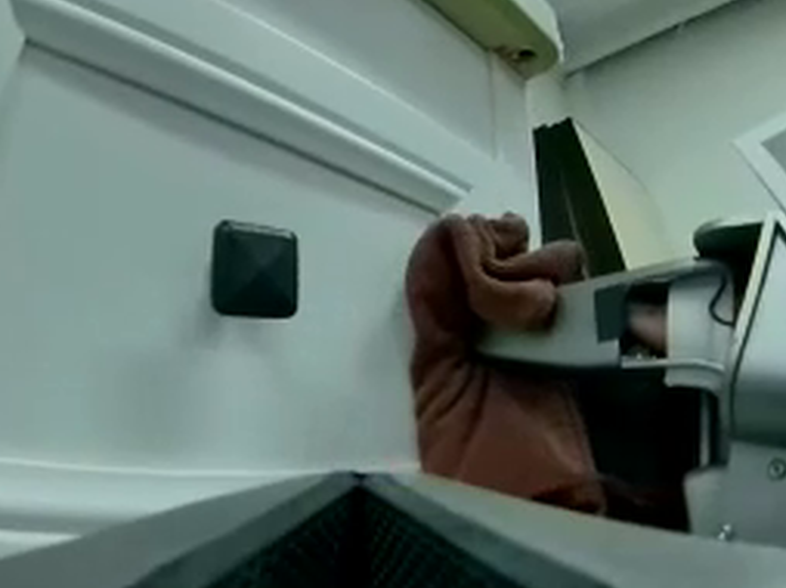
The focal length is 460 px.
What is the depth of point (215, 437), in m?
0.146
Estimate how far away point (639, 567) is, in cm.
5.7
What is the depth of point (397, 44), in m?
0.246
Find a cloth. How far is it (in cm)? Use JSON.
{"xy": [484, 376], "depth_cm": 18.9}
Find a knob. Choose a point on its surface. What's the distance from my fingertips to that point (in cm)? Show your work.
Where the fingertips would meet: at (379, 454), depth ≈ 11.0 cm
Knob: at (252, 267), depth ≈ 14.8 cm
Forward = object depth − fingertip depth = 14.8 − 11.0 = 3.8 cm
Right of the fingertips ≈ -3.9 cm
Down from the fingertips ≈ -4.4 cm
Total distance = √(forward² + right² + down²) = √(3.8² + (-3.9)² + (-4.4)²) = 7.0 cm
